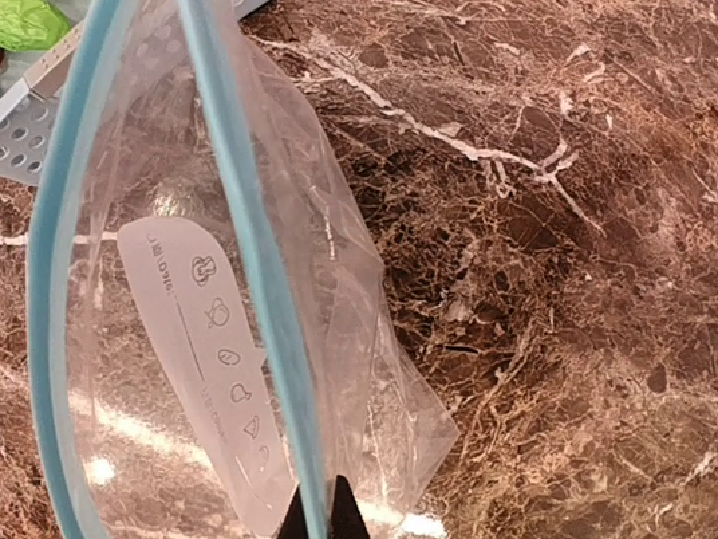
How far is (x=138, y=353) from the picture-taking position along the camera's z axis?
22.7 cm

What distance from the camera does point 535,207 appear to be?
23.3 centimetres

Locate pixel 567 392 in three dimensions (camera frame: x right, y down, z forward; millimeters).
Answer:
(113, 66, 225)

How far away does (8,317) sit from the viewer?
0.723 ft

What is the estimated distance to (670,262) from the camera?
233mm

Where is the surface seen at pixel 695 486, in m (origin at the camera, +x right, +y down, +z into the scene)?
(0.222, 0.139, 0.221)

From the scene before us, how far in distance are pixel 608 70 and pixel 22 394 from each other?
41.3 cm

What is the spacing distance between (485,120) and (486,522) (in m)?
0.22

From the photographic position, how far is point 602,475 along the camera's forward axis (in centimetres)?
22.1

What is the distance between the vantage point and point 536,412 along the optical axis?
22.4cm

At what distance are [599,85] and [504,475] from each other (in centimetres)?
23.2

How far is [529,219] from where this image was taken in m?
0.23

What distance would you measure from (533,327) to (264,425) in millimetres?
147

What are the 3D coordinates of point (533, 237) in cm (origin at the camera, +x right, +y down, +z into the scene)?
(9.3, -1.6, 23.2)

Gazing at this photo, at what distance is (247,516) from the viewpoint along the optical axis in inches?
8.58

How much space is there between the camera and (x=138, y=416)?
0.728 ft

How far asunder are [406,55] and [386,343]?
158mm

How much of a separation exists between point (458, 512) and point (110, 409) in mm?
199
